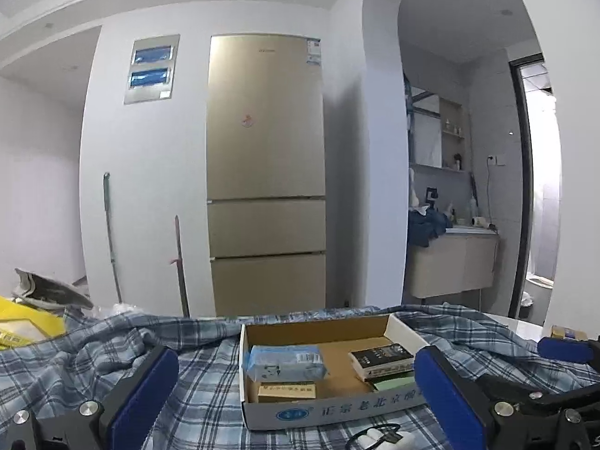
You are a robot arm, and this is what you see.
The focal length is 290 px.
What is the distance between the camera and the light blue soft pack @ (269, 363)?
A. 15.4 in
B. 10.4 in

B

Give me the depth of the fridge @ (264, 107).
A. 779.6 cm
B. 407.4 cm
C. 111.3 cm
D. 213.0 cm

C

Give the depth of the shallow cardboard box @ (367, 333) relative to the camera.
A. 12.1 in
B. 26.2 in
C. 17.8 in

C

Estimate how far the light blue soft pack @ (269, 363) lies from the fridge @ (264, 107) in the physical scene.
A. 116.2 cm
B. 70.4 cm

A

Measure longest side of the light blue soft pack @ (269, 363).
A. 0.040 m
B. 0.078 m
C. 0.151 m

B

